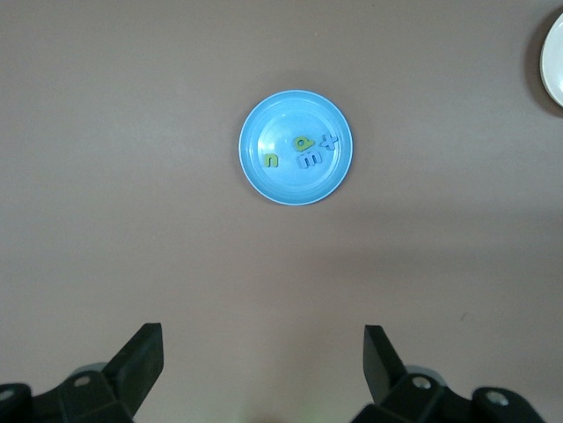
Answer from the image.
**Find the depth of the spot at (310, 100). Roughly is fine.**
59 cm.

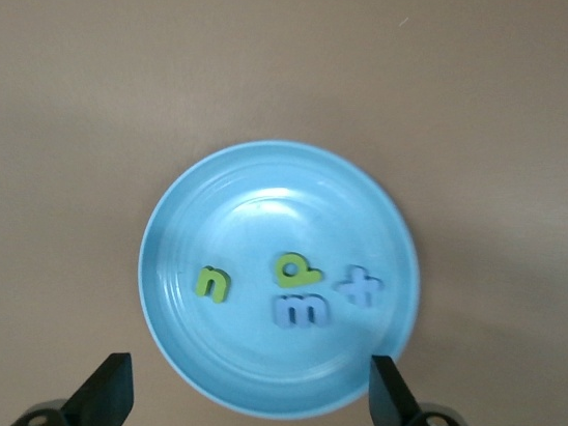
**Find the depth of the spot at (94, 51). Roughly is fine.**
31 cm.

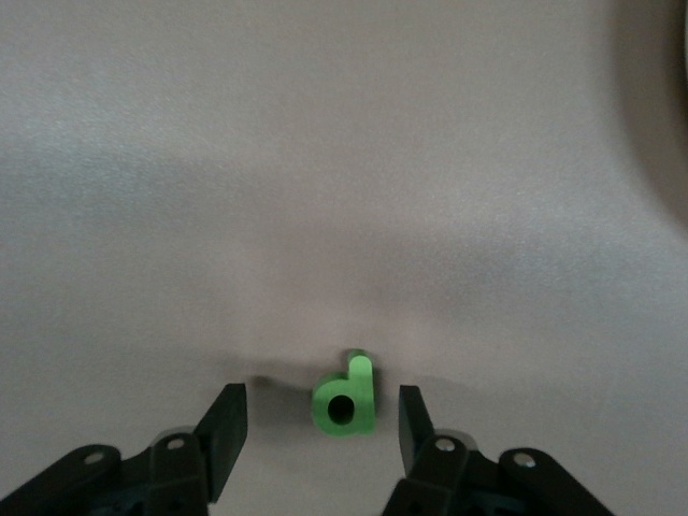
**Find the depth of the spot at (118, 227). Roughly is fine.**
15 cm.

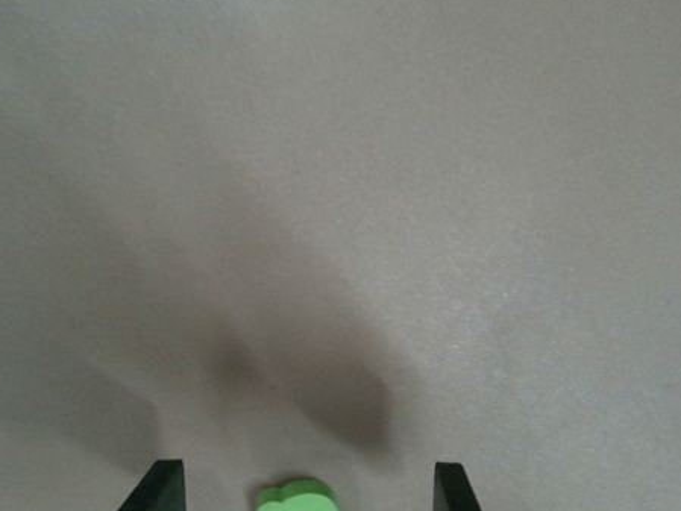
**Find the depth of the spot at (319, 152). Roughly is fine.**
15 cm.

